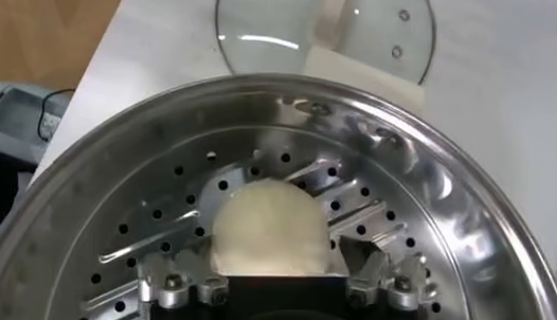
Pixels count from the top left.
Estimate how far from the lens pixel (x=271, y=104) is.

Approx. 21.5 cm.

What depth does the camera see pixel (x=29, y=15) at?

Approx. 114.2 cm.

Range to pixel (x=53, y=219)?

Approx. 19.0 cm.

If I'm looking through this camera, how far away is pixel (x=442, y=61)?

Approx. 45.7 cm.

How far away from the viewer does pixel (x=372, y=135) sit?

Approx. 22.6 cm.

